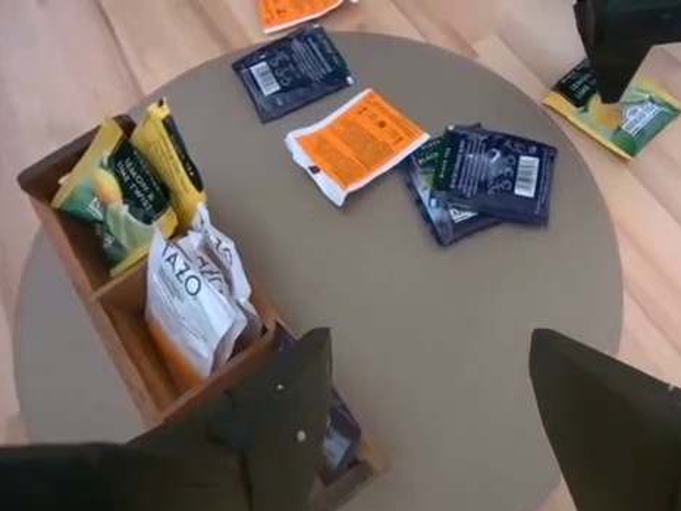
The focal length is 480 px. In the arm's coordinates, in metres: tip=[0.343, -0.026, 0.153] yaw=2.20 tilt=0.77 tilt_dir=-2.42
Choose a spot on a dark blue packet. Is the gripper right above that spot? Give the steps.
Dark blue packet: pixel (297, 71)
Where the gripper would land: (438, 419)
Offset right in the picture: about -0.096 m
Offset up in the picture: about 0.245 m
Picture right, in the arm's axes = (cos(yaw), sin(yaw)) = (cos(2.20), sin(2.20)) = (-0.589, 0.808)
Picture up, in the arm's axes = (-sin(yaw), cos(yaw)) = (-0.808, -0.589)
Move = offset right * picture right + offset up * picture up = -0.096 * (-0.589, 0.808) + 0.245 * (-0.808, -0.589) = (-0.141, -0.222) m
New position = tip + move = (0.343, -0.026) + (-0.141, -0.222) = (0.202, -0.248) m
Distance to move = sqrt((-0.141)^2 + (-0.222)^2) = 0.263 m
Lined up (within 0.02 m)? 0.263 >= 0.02, so no
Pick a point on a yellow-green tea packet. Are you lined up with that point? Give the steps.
Yellow-green tea packet: pixel (623, 124)
Where the gripper would land: (438, 419)
Offset right in the picture: about 0.131 m
Offset up in the picture: about 0.190 m
Picture right, in the arm's axes = (cos(yaw), sin(yaw)) = (cos(2.20), sin(2.20)) = (-0.589, 0.808)
Picture up, in the arm's axes = (-sin(yaw), cos(yaw)) = (-0.808, -0.589)
Move = offset right * picture right + offset up * picture up = 0.131 * (-0.589, 0.808) + 0.190 * (-0.808, -0.589) = (-0.231, -0.006) m
New position = tip + move = (0.343, -0.026) + (-0.231, -0.006) = (0.112, -0.032) m
Distance to move = sqrt((-0.231)^2 + (-0.006)^2) = 0.231 m
Lined up (within 0.02 m)? 0.231 >= 0.02, so no
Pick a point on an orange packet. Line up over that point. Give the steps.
Orange packet: pixel (345, 149)
Where the gripper would land: (438, 419)
Offset right in the picture: about -0.057 m
Offset up in the picture: about 0.175 m
Picture right, in the arm's axes = (cos(yaw), sin(yaw)) = (cos(2.20), sin(2.20)) = (-0.589, 0.808)
Picture up, in the arm's axes = (-sin(yaw), cos(yaw)) = (-0.808, -0.589)
Move = offset right * picture right + offset up * picture up = -0.057 * (-0.589, 0.808) + 0.175 * (-0.808, -0.589) = (-0.108, -0.149) m
New position = tip + move = (0.343, -0.026) + (-0.108, -0.149) = (0.235, -0.175) m
Distance to move = sqrt((-0.108)^2 + (-0.149)^2) = 0.184 m
Already lined up (within 0.02 m)? 0.184 >= 0.02, so no
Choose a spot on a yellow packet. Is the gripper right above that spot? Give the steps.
Yellow packet: pixel (156, 137)
Where the gripper would land: (438, 419)
Offset right in the picture: about -0.147 m
Offset up in the picture: about 0.139 m
Picture right, in the arm's axes = (cos(yaw), sin(yaw)) = (cos(2.20), sin(2.20)) = (-0.589, 0.808)
Picture up, in the arm's axes = (-sin(yaw), cos(yaw)) = (-0.808, -0.589)
Move = offset right * picture right + offset up * picture up = -0.147 * (-0.589, 0.808) + 0.139 * (-0.808, -0.589) = (-0.026, -0.201) m
New position = tip + move = (0.343, -0.026) + (-0.026, -0.201) = (0.317, -0.227) m
Distance to move = sqrt((-0.026)^2 + (-0.201)^2) = 0.203 m
Lined up (within 0.02 m)? 0.203 >= 0.02, so no
